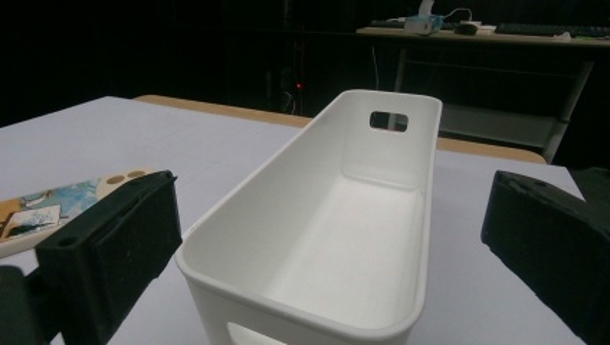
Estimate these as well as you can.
### In this picture, how far from the camera is pixel (95, 115)?
0.551 m

### In this picture, how far from the camera is pixel (101, 243)?
0.060 m

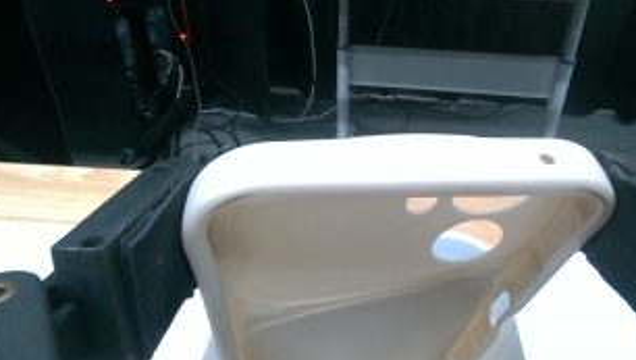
### In this picture, how far from the camera is pixel (319, 84)?
1.826 m

### In this picture, how far from the camera is pixel (138, 311)?
0.073 m

